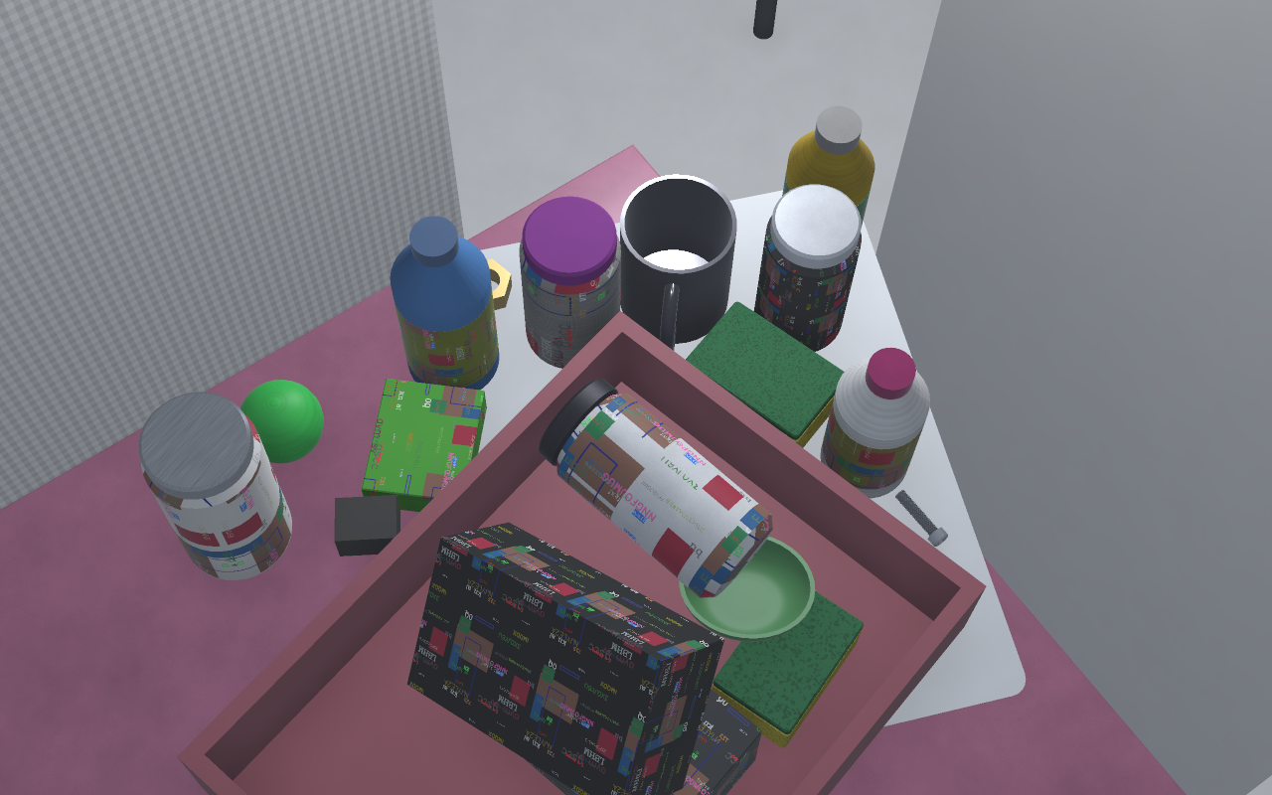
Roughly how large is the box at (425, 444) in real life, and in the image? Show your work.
Real size ~ 8.9 cm
Endpoints: (411, 510), (438, 385)
Size in pixels = sqrt((438 - 411)**2 + (510 - 385)**2) = 128 px
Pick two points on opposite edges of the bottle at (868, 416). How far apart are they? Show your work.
Real size ~ 5.9 cm
Endpoints: (832, 404), (919, 435)
Size in pixels = sqrt((919 - 832)**2 + (435 - 404)**2) = 92 px
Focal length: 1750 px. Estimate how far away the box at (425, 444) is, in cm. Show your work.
Distance = focal length * real size / size in pixels = 1750 * 8.9 / 128 = 121.7 cm
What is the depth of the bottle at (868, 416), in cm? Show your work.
Distance = focal length * real size / size in pixels = 1750 * 5.9 / 92 = 112.2 cm
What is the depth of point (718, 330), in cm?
120.6
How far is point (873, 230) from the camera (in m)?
2.27
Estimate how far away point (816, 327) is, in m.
1.20
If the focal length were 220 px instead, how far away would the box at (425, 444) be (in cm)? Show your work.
Distance = focal length * real size / size in pixels = 220 * 8.9 / 128 = 15.3 cm
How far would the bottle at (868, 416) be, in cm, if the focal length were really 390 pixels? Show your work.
Distance = focal length * real size / size in pixels = 390 * 5.9 / 92 = 25.0 cm
